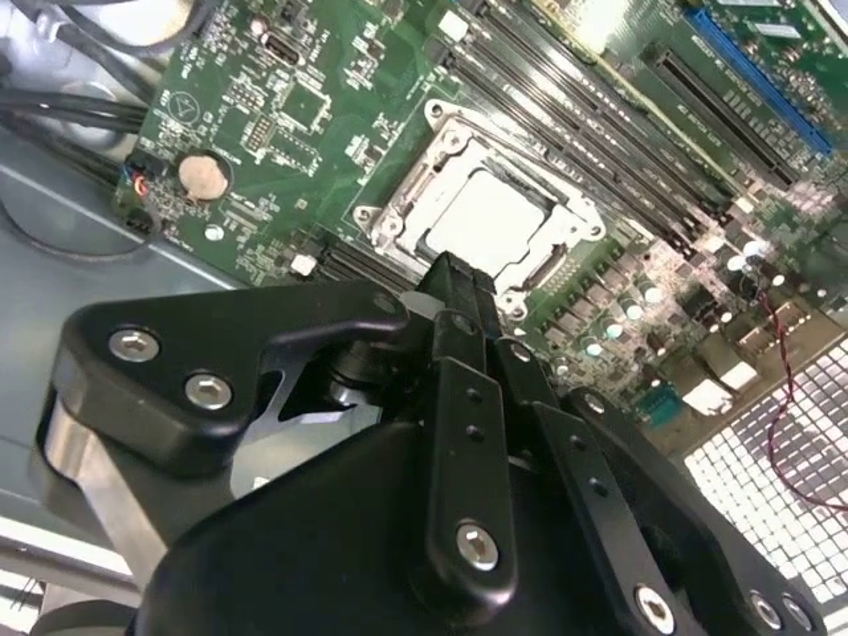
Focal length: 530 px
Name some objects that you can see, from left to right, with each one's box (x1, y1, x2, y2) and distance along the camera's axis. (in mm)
- black cable: [0, 87, 147, 119]; 226 mm
- black cable: [0, 106, 142, 134]; 224 mm
- black cable: [0, 111, 121, 189]; 244 mm
- black cable: [11, 0, 155, 103]; 221 mm
- black cable: [64, 0, 219, 58]; 198 mm
- green motherboard: [115, 0, 848, 403]; 236 mm
- black RAM slot: [315, 235, 415, 295]; 254 mm
- black RAM slot: [449, 60, 696, 258]; 241 mm
- blue expansion slot: [636, 384, 685, 429]; 305 mm
- black RAM slot: [644, 49, 799, 189]; 212 mm
- red wire: [759, 293, 848, 511]; 235 mm

